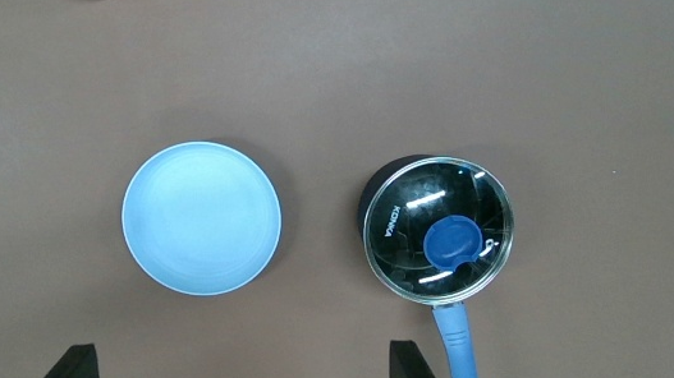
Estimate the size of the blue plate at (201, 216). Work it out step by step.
Physical size ≈ 20.2 cm
Opposite edges: (122, 219), (282, 219)
Size in pixels = 282 - 122 = 160 px
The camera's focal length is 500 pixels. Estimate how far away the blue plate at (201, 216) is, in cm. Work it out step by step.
Distance = focal length * physical size / size in pixels = 500 * 20.2 / 160 = 63.1 cm
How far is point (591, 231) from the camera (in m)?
0.639
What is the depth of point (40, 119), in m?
0.628
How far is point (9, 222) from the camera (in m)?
0.644
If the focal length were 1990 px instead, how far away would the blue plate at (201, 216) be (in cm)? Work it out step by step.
Distance = focal length * physical size / size in pixels = 1990 * 20.2 / 160 = 251.2 cm
